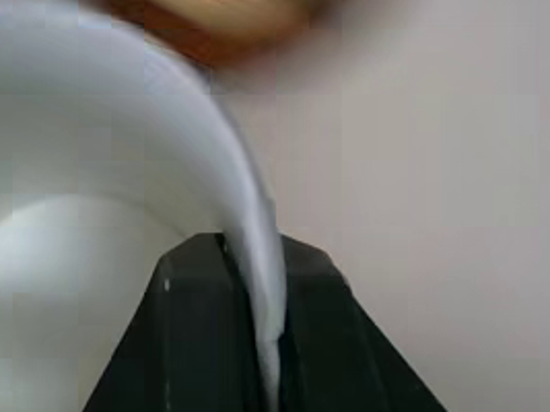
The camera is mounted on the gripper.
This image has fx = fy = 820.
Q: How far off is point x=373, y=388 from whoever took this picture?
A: Somewhere near 2.6 inches.
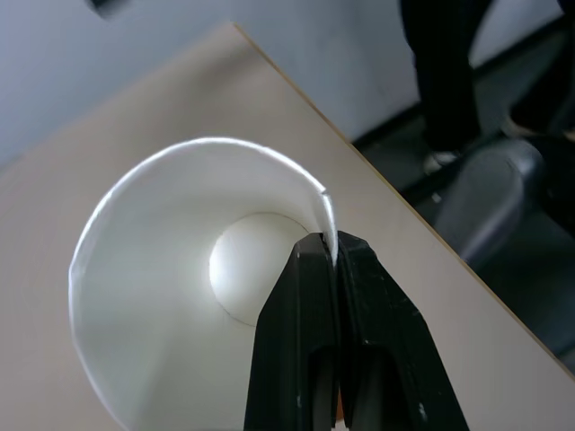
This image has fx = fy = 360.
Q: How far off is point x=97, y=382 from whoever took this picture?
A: Somewhere near 3.2 inches.
